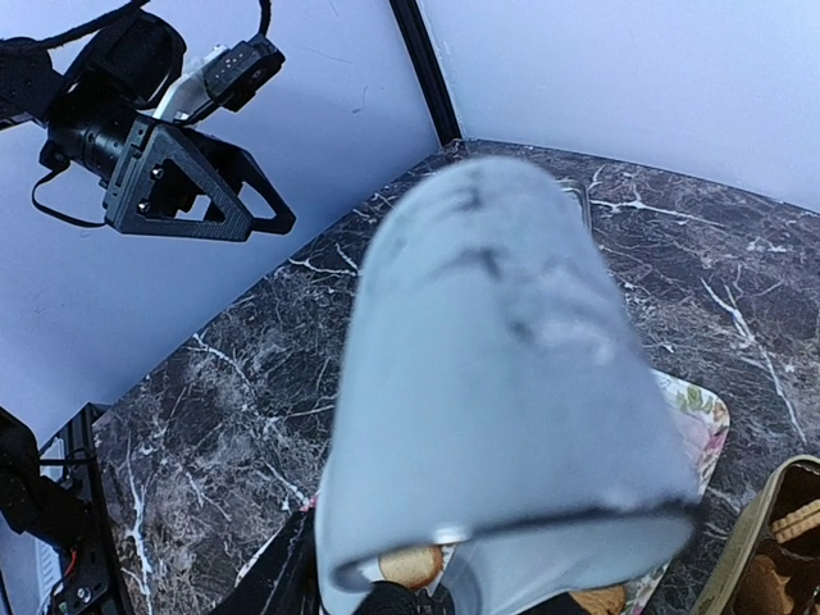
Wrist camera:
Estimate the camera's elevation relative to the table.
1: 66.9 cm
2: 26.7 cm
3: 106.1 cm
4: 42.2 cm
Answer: 2
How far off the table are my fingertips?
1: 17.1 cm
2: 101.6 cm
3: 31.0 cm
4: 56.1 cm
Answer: 1
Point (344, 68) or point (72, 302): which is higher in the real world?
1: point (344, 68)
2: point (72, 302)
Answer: 1
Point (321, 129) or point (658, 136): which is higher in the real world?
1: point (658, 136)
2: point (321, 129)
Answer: 2
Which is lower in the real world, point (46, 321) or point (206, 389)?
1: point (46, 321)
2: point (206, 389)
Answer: 2
